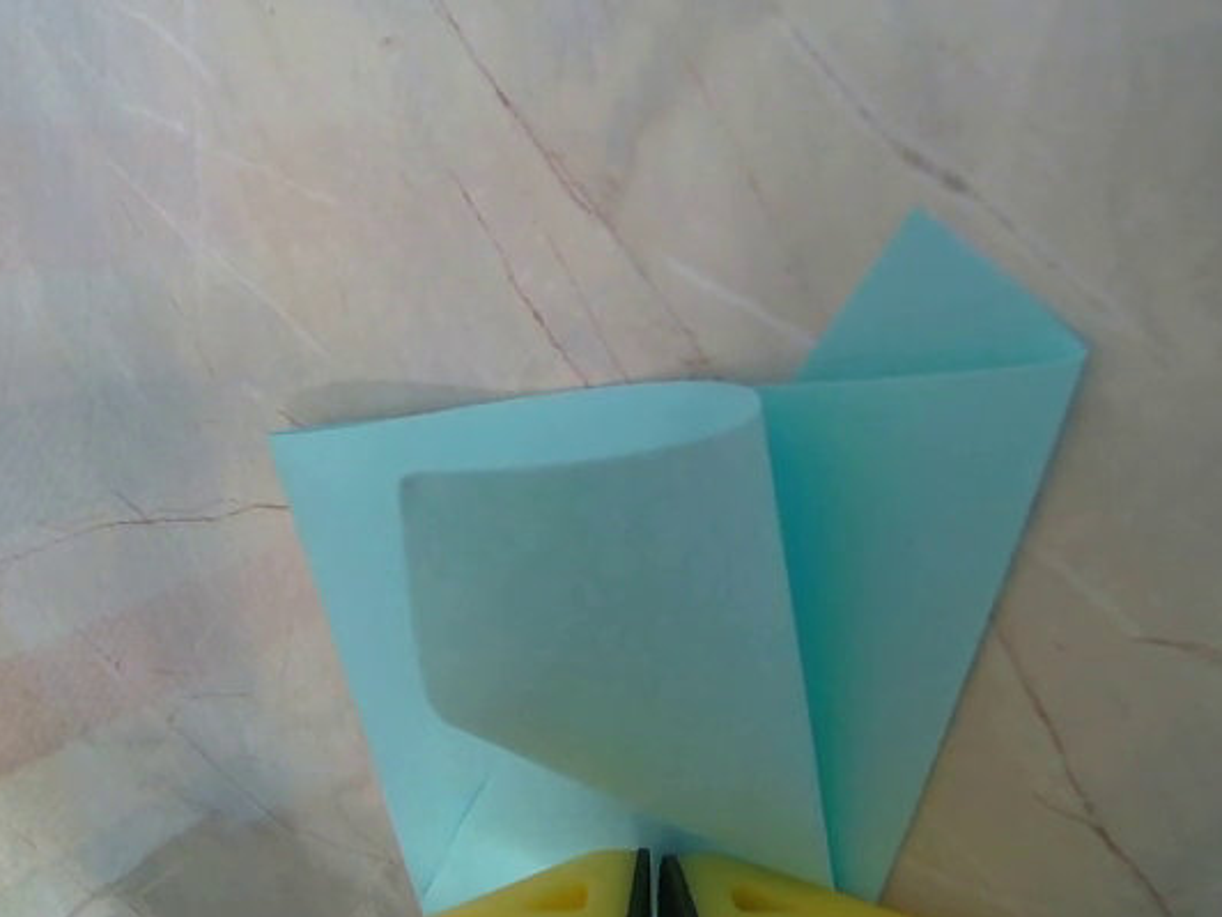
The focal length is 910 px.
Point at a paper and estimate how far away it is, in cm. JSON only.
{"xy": [648, 614], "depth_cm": 7.9}
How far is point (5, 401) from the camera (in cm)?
14.0
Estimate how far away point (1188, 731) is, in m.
0.058
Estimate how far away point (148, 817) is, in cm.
17.1
